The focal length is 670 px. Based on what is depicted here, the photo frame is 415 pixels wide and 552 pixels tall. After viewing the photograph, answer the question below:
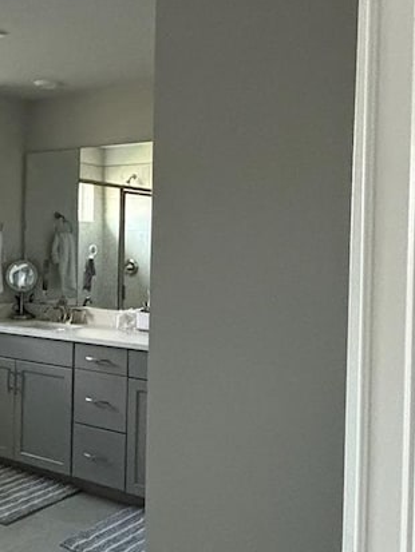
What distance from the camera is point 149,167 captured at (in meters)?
3.97

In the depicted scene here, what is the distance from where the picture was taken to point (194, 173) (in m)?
1.89

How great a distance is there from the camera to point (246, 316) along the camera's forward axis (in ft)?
5.96

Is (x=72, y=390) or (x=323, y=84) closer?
(x=323, y=84)

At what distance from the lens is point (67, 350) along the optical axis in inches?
147

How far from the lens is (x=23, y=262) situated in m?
4.48

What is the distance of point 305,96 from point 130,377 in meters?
2.13

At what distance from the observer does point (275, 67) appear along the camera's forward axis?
1.77 m

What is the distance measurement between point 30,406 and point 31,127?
6.43 ft

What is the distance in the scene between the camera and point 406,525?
0.54 m

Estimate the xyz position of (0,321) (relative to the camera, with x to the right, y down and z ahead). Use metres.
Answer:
(-1.41, 0.31, 4.41)

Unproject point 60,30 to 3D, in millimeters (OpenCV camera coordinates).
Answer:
(-683, -1146, 3023)

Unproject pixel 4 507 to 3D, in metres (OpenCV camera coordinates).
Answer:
(-1.08, 1.23, 3.47)

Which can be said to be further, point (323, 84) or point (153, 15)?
point (153, 15)

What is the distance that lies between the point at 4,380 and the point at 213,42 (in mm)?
2826

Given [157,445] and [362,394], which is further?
[157,445]

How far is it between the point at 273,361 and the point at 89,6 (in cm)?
178

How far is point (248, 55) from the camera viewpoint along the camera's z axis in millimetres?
1808

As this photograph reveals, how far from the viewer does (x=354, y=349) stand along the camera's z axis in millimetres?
577

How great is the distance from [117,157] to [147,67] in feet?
2.17

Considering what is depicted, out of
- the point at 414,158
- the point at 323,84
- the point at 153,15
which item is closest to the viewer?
the point at 414,158

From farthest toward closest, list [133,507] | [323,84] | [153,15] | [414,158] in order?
[133,507]
[153,15]
[323,84]
[414,158]

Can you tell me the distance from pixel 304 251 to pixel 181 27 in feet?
2.44
